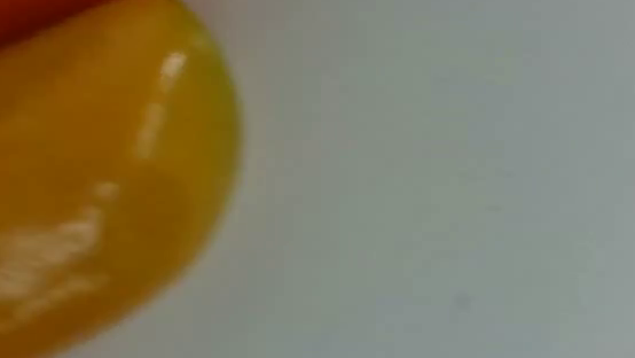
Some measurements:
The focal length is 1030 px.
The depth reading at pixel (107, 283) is 0.220m.
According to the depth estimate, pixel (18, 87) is 0.214m from the camera.
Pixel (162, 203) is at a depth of 0.222m.
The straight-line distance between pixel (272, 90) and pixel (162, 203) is 0.058m.
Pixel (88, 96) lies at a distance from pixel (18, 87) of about 0.014m.
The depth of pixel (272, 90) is 0.268m.
